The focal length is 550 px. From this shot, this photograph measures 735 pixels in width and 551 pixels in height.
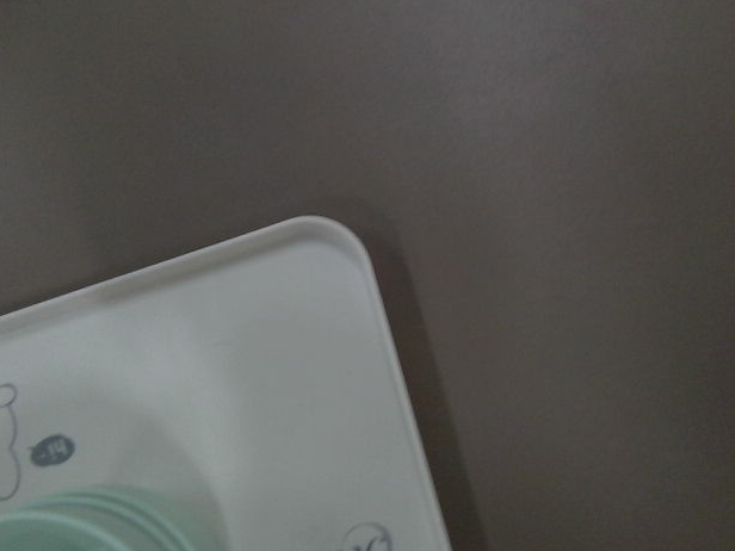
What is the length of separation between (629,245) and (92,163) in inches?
11.65

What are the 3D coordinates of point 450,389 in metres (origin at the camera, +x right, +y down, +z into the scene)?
(0.042, 0.058, 0.280)

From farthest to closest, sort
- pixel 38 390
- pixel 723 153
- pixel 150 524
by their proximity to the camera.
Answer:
1. pixel 38 390
2. pixel 723 153
3. pixel 150 524

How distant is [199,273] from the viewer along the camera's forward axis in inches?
11.92

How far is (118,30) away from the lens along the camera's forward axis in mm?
320

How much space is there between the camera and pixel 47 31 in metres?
0.328

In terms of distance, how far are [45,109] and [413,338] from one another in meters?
0.254

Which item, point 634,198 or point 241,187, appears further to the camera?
point 241,187

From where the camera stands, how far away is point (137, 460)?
302mm

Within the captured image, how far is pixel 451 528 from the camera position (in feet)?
0.906

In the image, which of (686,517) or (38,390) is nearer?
(686,517)

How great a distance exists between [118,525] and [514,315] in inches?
8.10

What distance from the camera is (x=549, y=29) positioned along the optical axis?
11.15 inches

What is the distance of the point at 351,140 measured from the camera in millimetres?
295

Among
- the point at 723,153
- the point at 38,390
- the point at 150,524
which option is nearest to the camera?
the point at 150,524

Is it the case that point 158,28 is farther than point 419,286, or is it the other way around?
point 158,28

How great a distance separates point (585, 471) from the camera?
0.269 meters

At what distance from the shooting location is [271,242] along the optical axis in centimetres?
29.6

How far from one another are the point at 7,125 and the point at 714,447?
1.383ft

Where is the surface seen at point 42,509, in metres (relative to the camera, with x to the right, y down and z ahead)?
(-0.145, 0.105, 0.246)

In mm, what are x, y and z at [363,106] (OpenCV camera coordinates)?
(-2, -91, 296)

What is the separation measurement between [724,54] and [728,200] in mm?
73

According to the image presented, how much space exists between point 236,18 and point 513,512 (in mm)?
302
